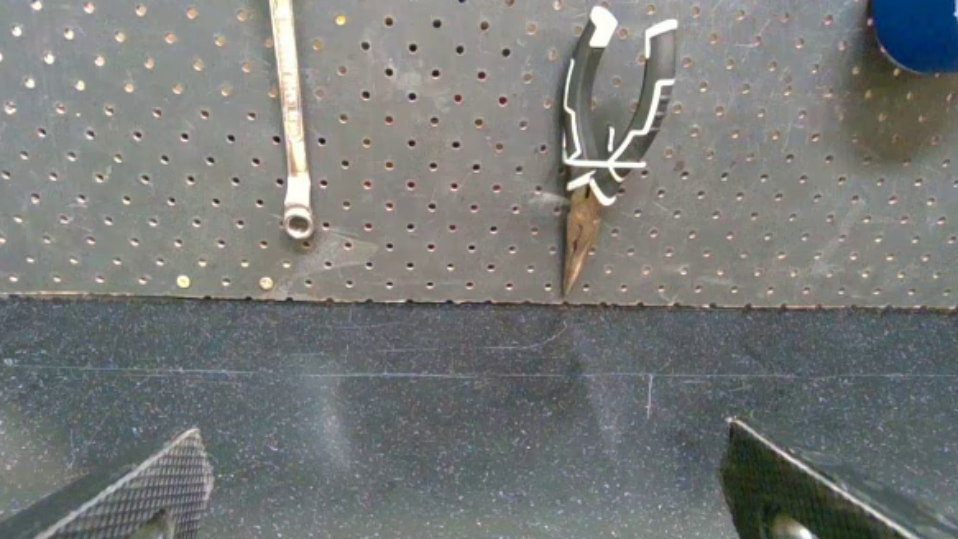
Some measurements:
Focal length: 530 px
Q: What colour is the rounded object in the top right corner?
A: It is blue.
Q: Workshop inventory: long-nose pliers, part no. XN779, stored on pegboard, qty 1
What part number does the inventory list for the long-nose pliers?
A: XN779
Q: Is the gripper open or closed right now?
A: Wide open
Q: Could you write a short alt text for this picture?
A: Hand tools hang on a perforated board above a dark speckled surface, with two gripper fingers in the lower corners.
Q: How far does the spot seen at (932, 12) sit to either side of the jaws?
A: 228 mm to the right.
